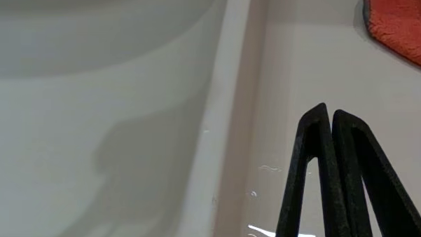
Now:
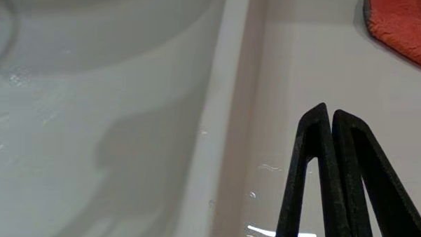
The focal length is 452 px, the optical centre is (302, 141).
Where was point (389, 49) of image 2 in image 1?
[388, 50]
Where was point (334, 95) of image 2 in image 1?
[334, 94]
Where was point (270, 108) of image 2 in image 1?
[270, 108]
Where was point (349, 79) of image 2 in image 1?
[349, 80]
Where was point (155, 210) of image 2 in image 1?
[156, 210]
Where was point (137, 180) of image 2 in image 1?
[139, 180]
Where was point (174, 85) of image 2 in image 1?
[175, 85]
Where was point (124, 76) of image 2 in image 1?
[125, 76]
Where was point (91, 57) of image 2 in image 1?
[92, 58]
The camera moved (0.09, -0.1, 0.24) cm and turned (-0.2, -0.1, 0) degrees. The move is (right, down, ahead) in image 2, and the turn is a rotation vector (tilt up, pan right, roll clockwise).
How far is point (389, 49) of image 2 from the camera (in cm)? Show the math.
In image 1: (388, 50)
Lens distortion: small
Without the rotation = (388, 50) rotated by (0.2, 0.1, 0) degrees = (389, 48)
Shift in y = 48 - 49 = -1 px, too small to triangulate
Estimated depth ~ 32.0 cm
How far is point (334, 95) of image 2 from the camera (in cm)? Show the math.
In image 1: (334, 94)
Lens distortion: small
Without the rotation = (334, 94) rotated by (0.2, 0.1, 0) degrees = (335, 92)
Shift in y = 92 - 95 = -3 px, too small to triangulate
Estimated depth ~ 29.9 cm
